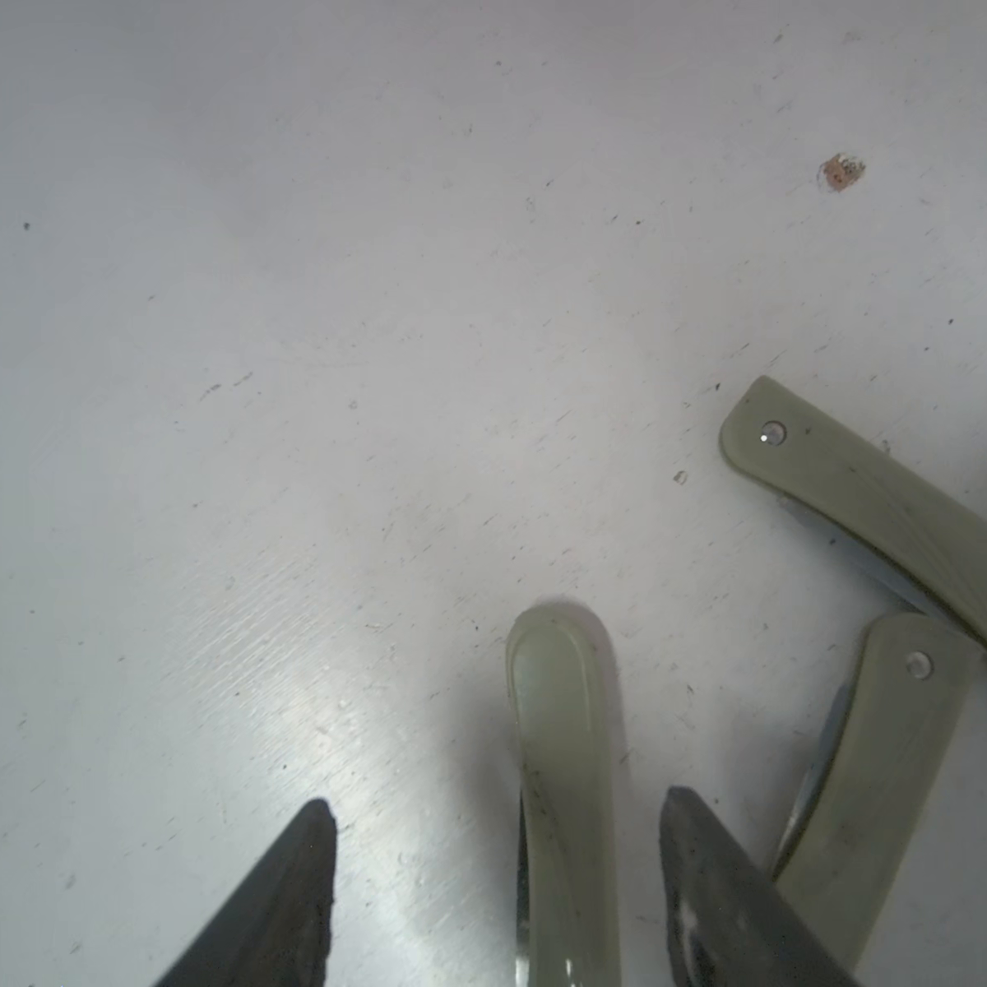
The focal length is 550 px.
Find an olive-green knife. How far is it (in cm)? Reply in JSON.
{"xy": [561, 768], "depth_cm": 12.6}
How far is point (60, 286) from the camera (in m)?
0.179
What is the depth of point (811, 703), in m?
0.127
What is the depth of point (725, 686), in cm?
13.1
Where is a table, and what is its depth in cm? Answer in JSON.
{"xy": [145, 341], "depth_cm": 17.0}
